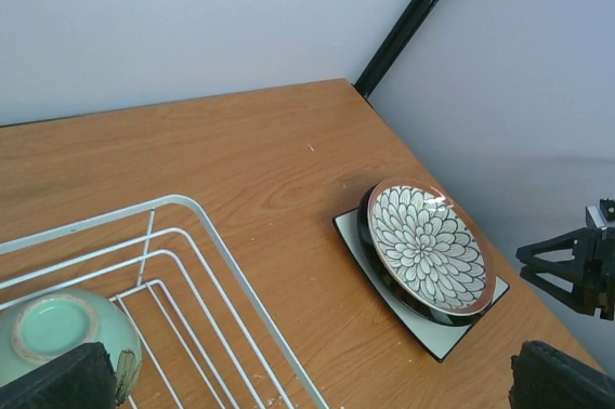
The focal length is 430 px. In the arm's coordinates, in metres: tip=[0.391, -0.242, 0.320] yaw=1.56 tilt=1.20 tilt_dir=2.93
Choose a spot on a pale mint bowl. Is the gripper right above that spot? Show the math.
Pale mint bowl: pixel (43, 327)
Going straight down, the gripper lands: below the picture
Offset right in the picture ≈ -0.088 m
Offset up in the picture ≈ 0.096 m
Picture right, in the arm's axes = (cos(yaw), sin(yaw)) = (cos(1.56), sin(1.56)) = (0.011, 1.000)
Picture up, in the arm's axes = (-sin(yaw), cos(yaw)) = (-1.000, 0.011)
Move = offset right * picture right + offset up * picture up = -0.088 * (0.011, 1.000) + 0.096 * (-1.000, 0.011) = (-0.097, -0.087) m
Target = tip + move = (0.391, -0.242) + (-0.097, -0.087) = (0.294, -0.329) m
Distance to move = sqrt((-0.097)^2 + (-0.087)^2) = 0.130 m
Lined up (within 0.02 m)? 0.130 >= 0.02, so no
